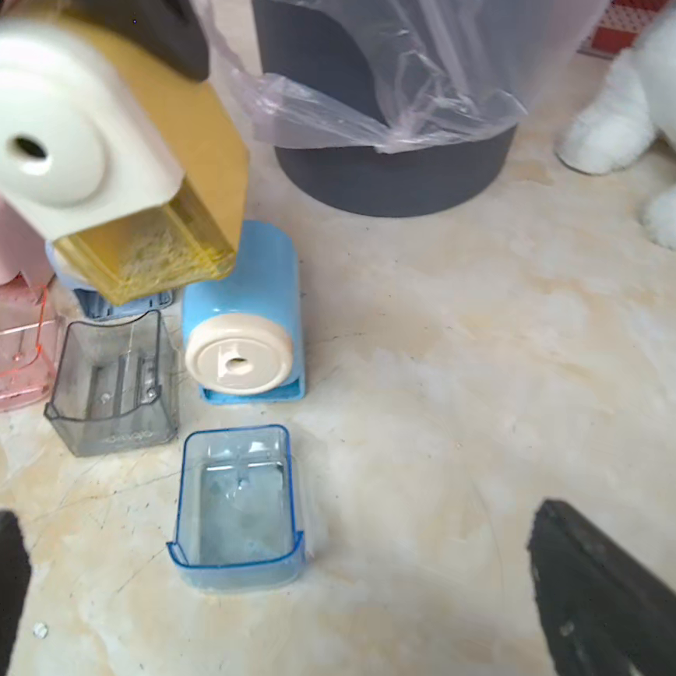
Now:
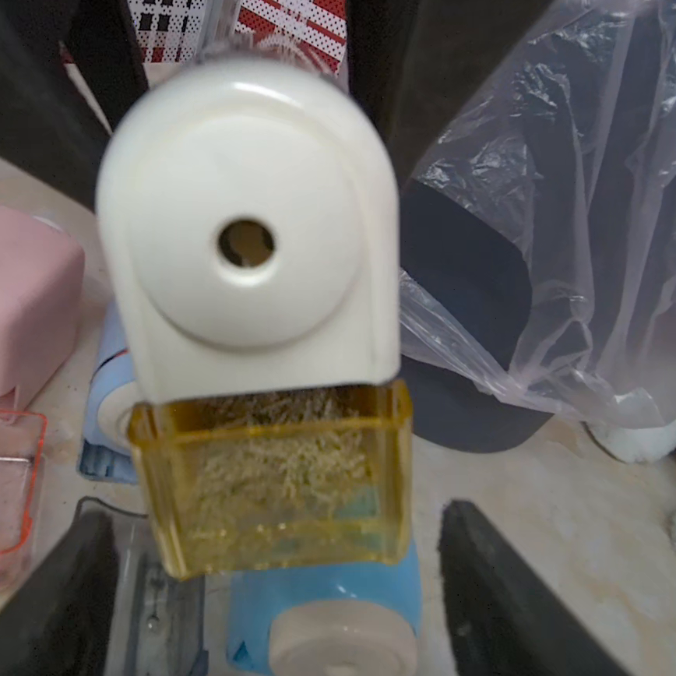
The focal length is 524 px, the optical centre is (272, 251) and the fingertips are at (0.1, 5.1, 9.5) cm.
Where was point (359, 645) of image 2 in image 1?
[235, 341]
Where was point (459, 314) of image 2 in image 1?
[333, 91]
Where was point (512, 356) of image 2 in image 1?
[381, 111]
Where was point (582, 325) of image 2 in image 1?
[418, 54]
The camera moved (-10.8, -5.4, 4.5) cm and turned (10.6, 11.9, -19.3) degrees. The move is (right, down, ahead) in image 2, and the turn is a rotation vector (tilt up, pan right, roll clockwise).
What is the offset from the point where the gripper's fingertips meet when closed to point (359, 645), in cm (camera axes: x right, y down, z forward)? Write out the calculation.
Same point in image 1: (235, 341)
Lens distortion: small
Corrected for the turn = (235, 341) rotated by (-10.6, -11.9, 19.3) degrees = (71, 411)
Parallax in x = 71 − 359 = -288 px
Pixels from centre = 71 − 272 = -201 px
Depth = (focal length × move right − pixels from centre × move ahead) ÷ parallax = (524 × (-10.8) − (-201) × 4.5) ÷ (-288) = (-5659.2 − (-904.5)) ÷ (-288) = -4754.7 ÷ (-288) = 16.5 cm
Right of the camera ≈ 2.7 cm
Down from the camera ≈ 11.6 cm
From the fingertips = (right, down, depth) − fingertips = (2.7, 11.6, 16.5) − (0.1, 5.1, 9.5) = (2.6, 6.5, 7.0) cm
Would the fingertips close on that exact spot? no
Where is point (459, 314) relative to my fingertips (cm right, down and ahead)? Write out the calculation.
Same point in image 1: (333, 91)
Lens distortion: small
Corrected for the turn = (333, 91) rotated by (-10.6, -11.9, 19.3) degrees = (257, 202)
Parallax in x = 257 − 459 = -202 px
Pixels from centre = 257 − 272 = -15 px
Depth = (focal length × move right − pixels from centre × move ahead) ÷ parallax = (524 × (-10.8) − (-15) × 4.5) ÷ (-202) = (-5659.2 − (-67.5)) ÷ (-202) = -5591.7 ÷ (-202) = 27.7 cm
Right of the camera ≈ 9.9 cm
Down from the camera ≈ 3.1 cm
From the fingertips = (right, down, depth) − fingertips = (9.9, 3.1, 27.7) − (0.1, 5.1, 9.5) = (9.8, -2.0, 18.2) cm
Would the fingertips close on that exact spot? no
